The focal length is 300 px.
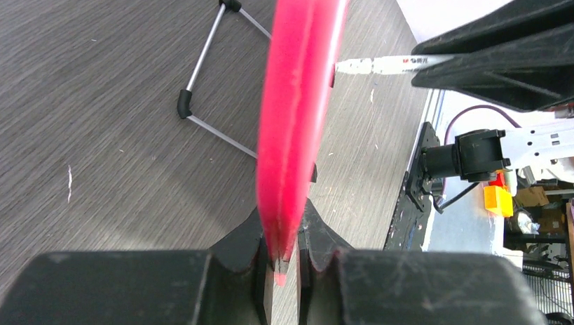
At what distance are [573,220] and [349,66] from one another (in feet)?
10.976

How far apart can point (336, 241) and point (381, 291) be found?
2.37 inches

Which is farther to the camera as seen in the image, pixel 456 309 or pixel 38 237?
pixel 38 237

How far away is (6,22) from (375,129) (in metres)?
0.455

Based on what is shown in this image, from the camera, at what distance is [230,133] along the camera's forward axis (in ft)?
1.014

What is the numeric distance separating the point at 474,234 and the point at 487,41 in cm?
76.0

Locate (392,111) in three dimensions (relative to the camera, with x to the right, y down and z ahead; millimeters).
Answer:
(197, -95, 564)

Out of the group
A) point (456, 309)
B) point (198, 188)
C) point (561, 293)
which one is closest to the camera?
point (456, 309)

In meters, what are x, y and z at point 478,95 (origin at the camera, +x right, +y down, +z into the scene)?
(0.120, -0.042, 0.188)

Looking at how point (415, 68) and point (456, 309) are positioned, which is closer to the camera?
point (456, 309)

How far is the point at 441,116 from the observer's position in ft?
2.406

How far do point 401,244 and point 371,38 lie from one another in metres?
0.368

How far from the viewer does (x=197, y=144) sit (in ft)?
0.924

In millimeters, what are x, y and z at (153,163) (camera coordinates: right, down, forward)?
(-111, 1, 252)

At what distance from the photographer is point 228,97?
31.3 cm

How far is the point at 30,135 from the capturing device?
20.0 centimetres

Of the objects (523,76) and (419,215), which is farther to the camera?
(419,215)

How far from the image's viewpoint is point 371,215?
46.3 centimetres

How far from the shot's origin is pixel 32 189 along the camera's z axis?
0.196 m

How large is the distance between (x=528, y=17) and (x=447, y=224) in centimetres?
59.6

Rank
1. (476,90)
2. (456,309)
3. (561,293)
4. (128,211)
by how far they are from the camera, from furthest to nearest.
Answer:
(561,293)
(128,211)
(476,90)
(456,309)

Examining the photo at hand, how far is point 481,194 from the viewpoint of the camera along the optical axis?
86.5cm

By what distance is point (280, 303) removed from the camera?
31.9 centimetres
